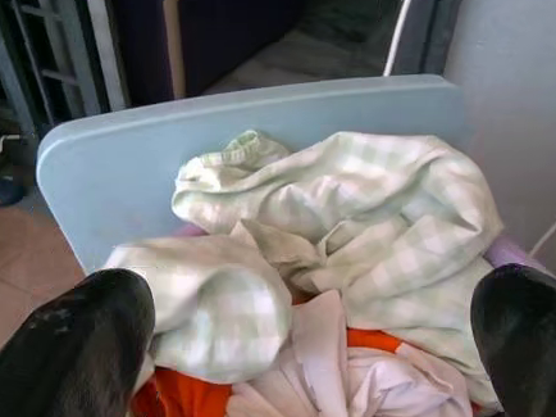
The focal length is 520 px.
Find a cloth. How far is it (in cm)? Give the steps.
Position in the image: (386, 220)
Endpoints: (338, 289), (432, 137)
Apparent size = sqrt((432 - 338)**2 + (289 - 137)**2) = 179 px
Actual size ~ 12.5 cm
Distance from the camera = focal length * actual size / apparent size = 520 * 12.5 / 179 = 36.3 cm
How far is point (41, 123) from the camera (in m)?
1.233
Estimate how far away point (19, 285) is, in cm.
108.8
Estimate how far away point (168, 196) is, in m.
0.423
